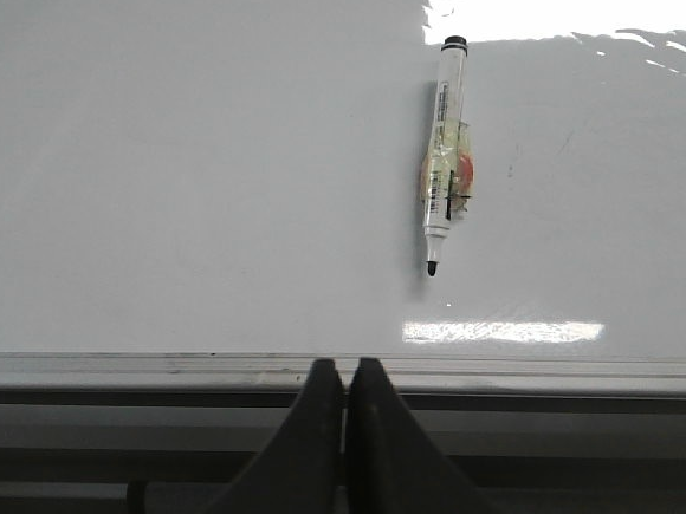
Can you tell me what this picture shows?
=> A white marker with a black tip, with clear tape and something red around its middle, is on a glossy white board with a metallic edge, while dark gripper fingers reach in from the bottom.
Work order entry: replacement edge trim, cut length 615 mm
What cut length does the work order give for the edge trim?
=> 615 mm
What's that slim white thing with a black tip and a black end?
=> A marker pen
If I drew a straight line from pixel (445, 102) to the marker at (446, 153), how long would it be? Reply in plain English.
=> From pixel (445, 102) to the marker at (446, 153) it is 32 mm.
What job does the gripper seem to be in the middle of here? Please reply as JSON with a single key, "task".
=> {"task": "approaching a marker on a white board, perhaps to pick it up"}
